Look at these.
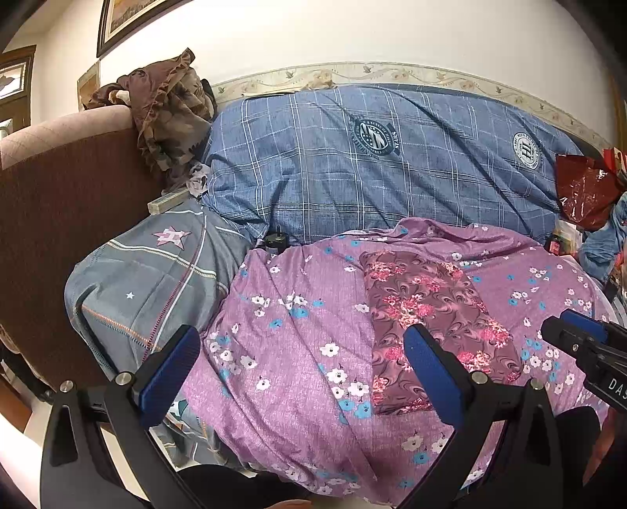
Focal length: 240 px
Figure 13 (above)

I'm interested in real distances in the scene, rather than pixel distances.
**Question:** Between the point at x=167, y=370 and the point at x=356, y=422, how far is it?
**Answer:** 26.8 cm

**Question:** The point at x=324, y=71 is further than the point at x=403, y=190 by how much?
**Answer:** 13.5 cm

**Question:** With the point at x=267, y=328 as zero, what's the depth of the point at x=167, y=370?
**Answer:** -31.4 cm

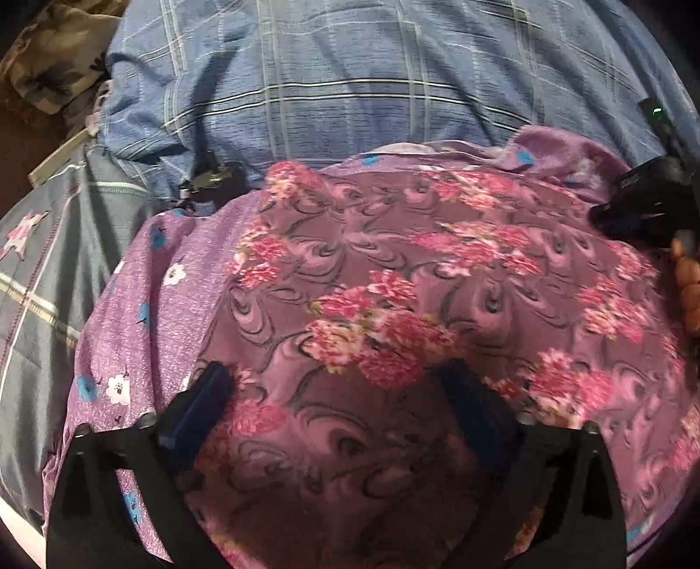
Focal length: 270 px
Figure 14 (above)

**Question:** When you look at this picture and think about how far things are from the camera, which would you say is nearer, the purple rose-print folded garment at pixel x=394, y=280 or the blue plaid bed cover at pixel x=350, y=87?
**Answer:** The purple rose-print folded garment

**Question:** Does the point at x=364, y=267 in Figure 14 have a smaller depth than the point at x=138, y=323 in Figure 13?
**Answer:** Yep

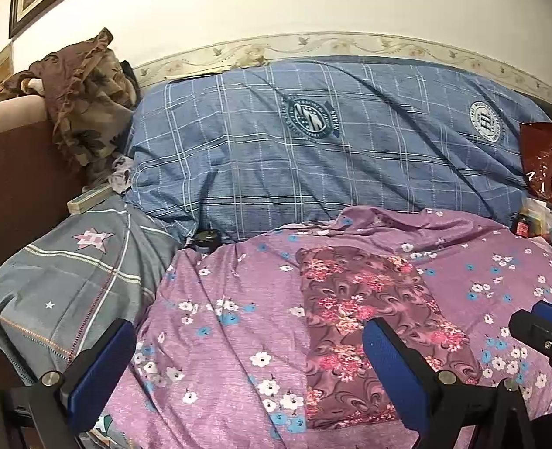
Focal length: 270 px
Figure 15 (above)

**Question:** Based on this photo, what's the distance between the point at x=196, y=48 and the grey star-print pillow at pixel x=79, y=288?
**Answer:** 86.9 cm

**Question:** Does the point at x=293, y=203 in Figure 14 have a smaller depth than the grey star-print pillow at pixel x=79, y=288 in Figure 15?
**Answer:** Yep

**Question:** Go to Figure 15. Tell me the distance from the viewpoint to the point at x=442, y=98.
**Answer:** 58.7 cm

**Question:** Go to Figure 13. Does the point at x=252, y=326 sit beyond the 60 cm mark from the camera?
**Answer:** Nope

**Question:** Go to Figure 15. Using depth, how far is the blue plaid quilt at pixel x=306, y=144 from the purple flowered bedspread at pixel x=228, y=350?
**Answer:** 48.5 cm

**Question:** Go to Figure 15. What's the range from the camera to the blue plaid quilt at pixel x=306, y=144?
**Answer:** 62.8 cm

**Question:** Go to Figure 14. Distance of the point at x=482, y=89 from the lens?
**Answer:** 18.4 cm

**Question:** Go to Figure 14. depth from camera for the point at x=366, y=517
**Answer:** 7.3 cm

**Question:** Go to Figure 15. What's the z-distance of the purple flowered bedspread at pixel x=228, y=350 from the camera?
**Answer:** 34.4 cm

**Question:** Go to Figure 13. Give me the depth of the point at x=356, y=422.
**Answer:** 24.6 cm

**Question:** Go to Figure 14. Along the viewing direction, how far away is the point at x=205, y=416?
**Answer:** 8.5 cm

